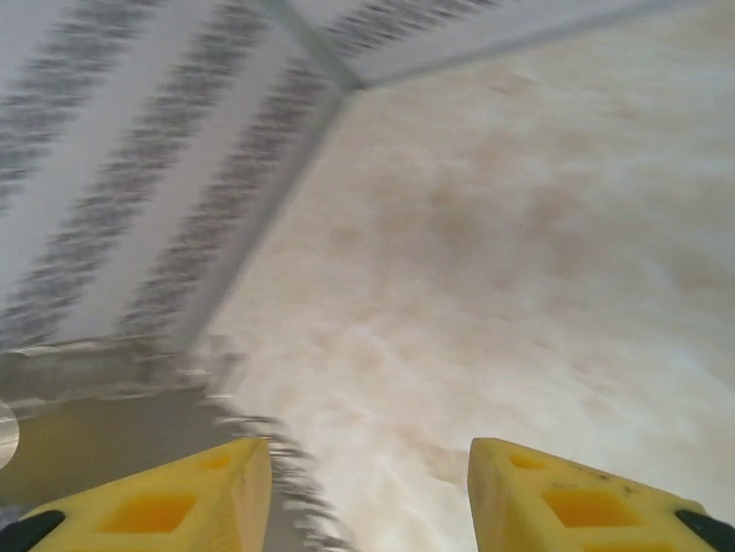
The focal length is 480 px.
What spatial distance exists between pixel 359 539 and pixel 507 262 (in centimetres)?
24.6

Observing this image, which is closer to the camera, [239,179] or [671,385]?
[671,385]

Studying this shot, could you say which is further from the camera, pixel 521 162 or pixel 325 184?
pixel 325 184

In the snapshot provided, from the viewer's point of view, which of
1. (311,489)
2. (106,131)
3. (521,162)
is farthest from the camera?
(106,131)

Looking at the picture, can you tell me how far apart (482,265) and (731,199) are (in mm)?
178

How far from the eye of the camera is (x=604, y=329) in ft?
1.013

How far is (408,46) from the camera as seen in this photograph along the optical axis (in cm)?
70.4

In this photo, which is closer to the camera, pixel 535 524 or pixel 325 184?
pixel 535 524

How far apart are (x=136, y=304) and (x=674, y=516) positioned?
2.529 feet

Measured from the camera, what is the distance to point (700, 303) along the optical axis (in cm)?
27.7

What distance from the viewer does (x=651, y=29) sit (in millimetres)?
417

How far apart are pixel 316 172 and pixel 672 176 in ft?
1.737

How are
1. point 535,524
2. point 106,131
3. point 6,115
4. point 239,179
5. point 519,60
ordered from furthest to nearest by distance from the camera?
point 239,179, point 106,131, point 6,115, point 519,60, point 535,524

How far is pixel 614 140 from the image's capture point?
0.381 m

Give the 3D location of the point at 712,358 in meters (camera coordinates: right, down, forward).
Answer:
(0.190, 0.045, 0.258)

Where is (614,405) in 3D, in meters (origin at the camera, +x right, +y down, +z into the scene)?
(0.147, 0.077, 0.280)

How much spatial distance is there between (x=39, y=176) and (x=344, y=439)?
0.545m

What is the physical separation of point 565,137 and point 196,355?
57.9 centimetres

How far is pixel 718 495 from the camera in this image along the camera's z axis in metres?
0.227

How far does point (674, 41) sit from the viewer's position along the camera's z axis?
1.290 ft

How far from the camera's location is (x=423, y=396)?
38.1 cm

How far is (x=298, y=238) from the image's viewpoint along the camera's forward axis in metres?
0.681

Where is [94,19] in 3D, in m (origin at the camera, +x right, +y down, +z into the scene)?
(-0.367, -0.345, 0.637)
